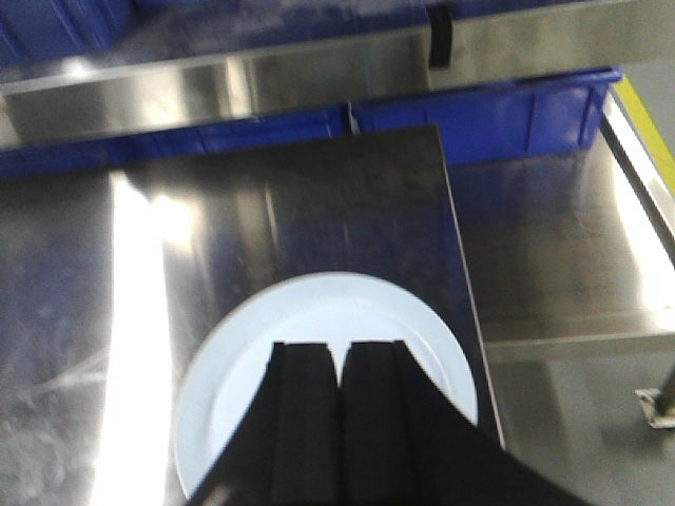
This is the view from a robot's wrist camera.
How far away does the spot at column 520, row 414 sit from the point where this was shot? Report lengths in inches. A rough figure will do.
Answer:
44 in.
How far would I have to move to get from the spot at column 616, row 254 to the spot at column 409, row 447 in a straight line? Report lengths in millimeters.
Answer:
918 mm.
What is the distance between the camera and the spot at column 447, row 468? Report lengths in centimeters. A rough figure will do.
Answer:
7 cm.
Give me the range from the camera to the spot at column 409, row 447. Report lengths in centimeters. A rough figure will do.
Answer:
8 cm.
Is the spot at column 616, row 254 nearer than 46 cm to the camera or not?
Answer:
No.
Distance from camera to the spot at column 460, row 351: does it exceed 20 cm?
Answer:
Yes.
